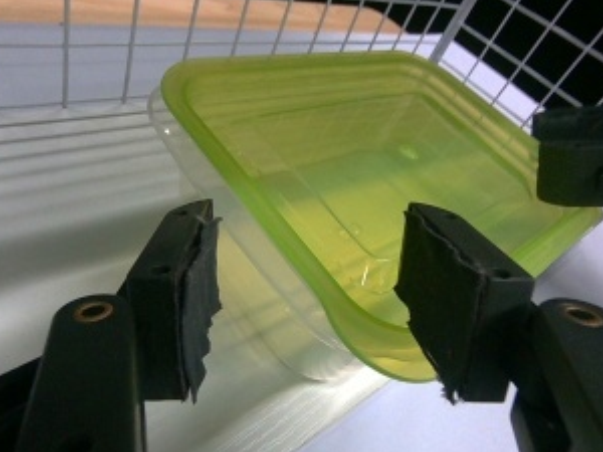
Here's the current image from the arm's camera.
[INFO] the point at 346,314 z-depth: 3.7 inches
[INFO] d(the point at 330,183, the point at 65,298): 4.9 inches
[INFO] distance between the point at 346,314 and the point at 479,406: 4.4 inches
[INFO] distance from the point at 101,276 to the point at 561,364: 4.7 inches
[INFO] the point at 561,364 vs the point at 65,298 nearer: the point at 561,364
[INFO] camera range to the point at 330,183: 8.1 inches
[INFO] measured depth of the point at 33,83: 6.8 inches
